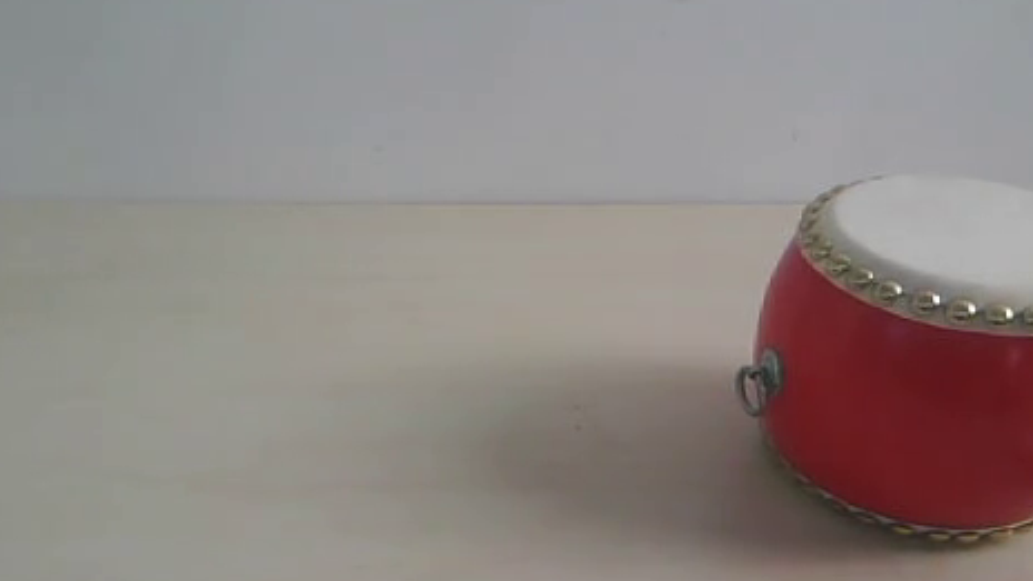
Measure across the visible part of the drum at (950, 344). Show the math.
Actual size ~ 13.7 cm
Opposite edges: (883, 524), (1010, 186)
Size in pixels = sqrt((1010 - 883)**2 + (524 - 186)**2) = 361 px
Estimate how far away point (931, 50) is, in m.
0.64
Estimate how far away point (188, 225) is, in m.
0.62
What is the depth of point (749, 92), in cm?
64.9
